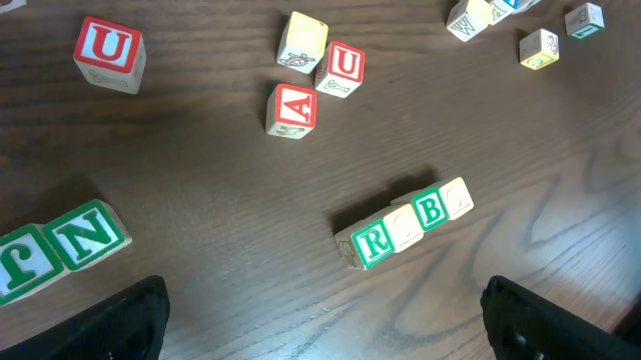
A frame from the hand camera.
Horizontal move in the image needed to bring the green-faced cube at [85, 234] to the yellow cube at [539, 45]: right.
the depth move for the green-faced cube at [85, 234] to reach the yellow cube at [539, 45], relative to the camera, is farther
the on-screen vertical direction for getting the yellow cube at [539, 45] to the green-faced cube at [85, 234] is down
